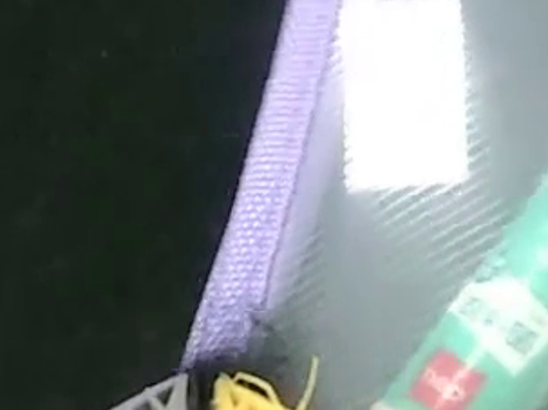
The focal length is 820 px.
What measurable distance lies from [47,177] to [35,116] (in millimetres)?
11

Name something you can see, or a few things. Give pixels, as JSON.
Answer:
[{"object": "green glue stick", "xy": [530, 284]}]

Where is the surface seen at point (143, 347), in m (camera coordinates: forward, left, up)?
(0.138, 0.022, -0.024)

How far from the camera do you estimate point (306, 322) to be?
0.457 feet

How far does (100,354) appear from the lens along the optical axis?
13.8cm

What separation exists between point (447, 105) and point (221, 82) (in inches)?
1.58

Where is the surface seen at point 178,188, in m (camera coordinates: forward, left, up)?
(0.140, 0.016, 0.003)

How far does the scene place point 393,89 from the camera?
14.7 centimetres

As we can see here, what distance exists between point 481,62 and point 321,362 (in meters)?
0.060

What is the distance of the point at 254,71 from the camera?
14.2cm

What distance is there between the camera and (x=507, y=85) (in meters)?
0.146

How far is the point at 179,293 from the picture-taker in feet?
0.456

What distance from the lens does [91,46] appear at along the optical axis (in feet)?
0.465

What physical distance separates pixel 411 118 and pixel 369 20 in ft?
0.065

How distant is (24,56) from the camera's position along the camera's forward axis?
5.57 inches
